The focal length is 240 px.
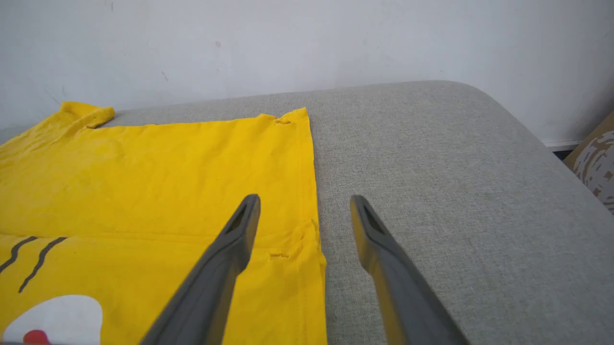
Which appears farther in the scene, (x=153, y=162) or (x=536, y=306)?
(x=153, y=162)

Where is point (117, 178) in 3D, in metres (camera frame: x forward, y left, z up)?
(0.241, 0.198, 0.013)

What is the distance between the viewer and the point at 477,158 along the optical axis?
0.25 metres

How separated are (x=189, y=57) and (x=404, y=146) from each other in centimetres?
41.9

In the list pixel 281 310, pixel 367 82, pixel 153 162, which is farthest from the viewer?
pixel 367 82

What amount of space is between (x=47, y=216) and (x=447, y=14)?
2.022ft

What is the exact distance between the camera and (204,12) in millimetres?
386

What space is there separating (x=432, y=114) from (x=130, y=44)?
521 mm

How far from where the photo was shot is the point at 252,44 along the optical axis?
16.73 inches

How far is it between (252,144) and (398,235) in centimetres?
17.9

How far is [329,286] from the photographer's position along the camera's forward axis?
0.556 feet

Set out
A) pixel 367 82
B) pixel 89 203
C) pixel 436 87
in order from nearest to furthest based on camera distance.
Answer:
pixel 89 203, pixel 436 87, pixel 367 82

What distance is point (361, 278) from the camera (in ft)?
0.56

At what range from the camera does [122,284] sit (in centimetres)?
16.7

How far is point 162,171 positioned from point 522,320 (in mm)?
329

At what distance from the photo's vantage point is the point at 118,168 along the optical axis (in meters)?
0.25

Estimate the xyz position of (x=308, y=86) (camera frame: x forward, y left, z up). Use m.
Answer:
(0.482, -0.001, 0.212)

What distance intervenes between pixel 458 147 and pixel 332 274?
0.20 m

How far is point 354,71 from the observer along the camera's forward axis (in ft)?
1.52

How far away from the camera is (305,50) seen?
0.43 m

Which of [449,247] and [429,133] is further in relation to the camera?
[429,133]

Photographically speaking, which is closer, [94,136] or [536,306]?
[536,306]

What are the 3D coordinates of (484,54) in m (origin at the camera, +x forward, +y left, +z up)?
(0.446, -0.343, 0.264)
